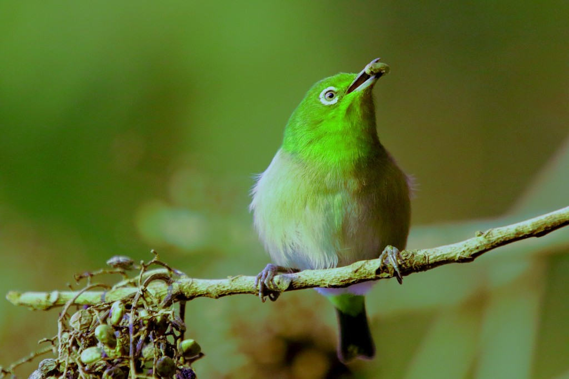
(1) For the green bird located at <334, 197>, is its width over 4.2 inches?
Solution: No.
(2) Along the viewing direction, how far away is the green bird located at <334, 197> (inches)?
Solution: Roughly 8 inches.
